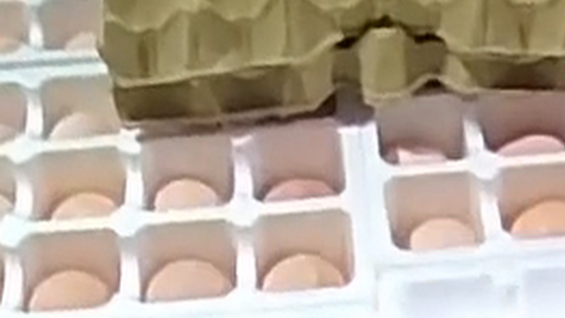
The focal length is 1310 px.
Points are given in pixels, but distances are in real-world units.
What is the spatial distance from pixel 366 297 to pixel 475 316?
5.6cm

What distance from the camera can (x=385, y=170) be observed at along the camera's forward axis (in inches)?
27.54

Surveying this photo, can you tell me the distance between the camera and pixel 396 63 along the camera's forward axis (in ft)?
2.35

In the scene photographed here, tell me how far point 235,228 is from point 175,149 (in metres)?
0.07

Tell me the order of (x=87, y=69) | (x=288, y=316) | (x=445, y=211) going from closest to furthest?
(x=288, y=316)
(x=445, y=211)
(x=87, y=69)

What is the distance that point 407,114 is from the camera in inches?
29.09

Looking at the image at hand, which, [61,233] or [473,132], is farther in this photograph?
[473,132]

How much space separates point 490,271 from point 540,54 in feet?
0.45

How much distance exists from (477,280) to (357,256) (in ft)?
0.25

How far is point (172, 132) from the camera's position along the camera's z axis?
2.387 ft

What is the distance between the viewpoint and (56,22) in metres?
0.85

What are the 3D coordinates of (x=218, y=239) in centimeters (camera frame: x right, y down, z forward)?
(-3.3, 4.2, 68.8)

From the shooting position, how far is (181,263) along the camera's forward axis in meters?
0.69

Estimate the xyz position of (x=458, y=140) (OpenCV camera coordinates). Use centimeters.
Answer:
(10.2, -1.0, 75.8)

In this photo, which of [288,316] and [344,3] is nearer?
[288,316]

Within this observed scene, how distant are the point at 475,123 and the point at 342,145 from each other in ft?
0.26

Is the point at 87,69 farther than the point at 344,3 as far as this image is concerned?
Yes

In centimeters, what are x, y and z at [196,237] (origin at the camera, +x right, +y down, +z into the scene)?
(-4.4, 4.0, 68.8)

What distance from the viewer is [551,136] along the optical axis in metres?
0.74

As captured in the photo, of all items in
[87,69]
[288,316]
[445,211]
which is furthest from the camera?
[87,69]

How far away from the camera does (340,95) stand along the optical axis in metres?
0.72

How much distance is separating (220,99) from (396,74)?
0.10 m

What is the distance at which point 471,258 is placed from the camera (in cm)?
64.7
